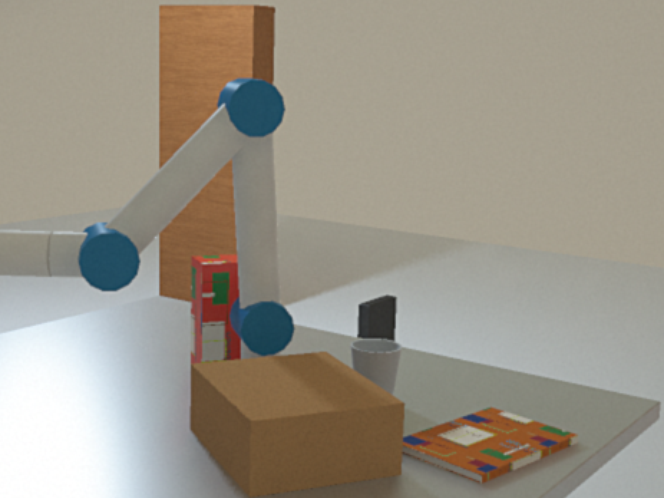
Query: What's the spatial distance between the book located at [486, 444] and the cup located at [377, 360]? Answer in feet.
Result: 0.7
Query: The book located at [486, 444] — depth? Answer in feet.
Result: 4.4
Query: Between the cup located at [377, 360] and the box located at [296, 422], which is at greater depth?
Result: cup
Query: Estimate depth: the spot at [409, 455]. Answer in feet.
Result: 4.3
